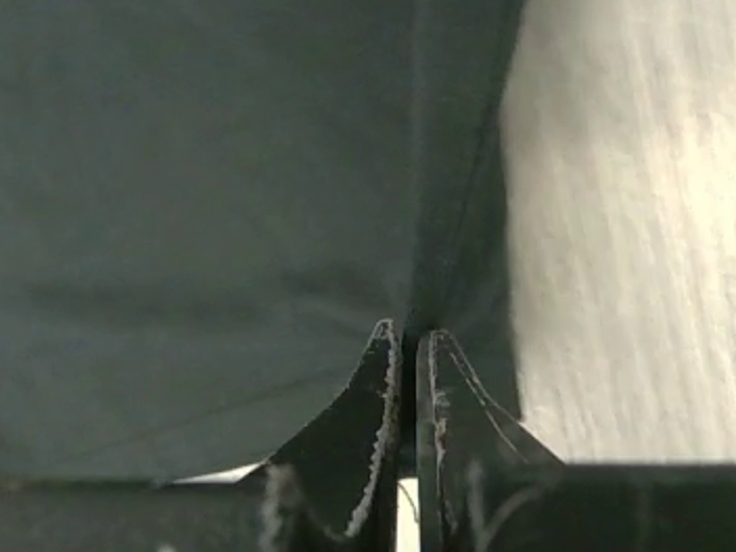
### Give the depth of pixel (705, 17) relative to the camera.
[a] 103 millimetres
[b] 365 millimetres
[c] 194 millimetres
[c]

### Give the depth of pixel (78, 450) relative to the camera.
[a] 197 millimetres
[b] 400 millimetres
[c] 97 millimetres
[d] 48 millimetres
[b]

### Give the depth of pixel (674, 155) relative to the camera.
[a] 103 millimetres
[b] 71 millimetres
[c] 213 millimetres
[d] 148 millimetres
[c]

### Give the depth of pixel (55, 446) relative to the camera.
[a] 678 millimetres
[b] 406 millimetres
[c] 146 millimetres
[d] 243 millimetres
[b]

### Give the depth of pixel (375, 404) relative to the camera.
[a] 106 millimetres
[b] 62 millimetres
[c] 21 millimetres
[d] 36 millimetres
[a]

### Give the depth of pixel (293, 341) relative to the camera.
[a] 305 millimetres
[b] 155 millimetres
[a]

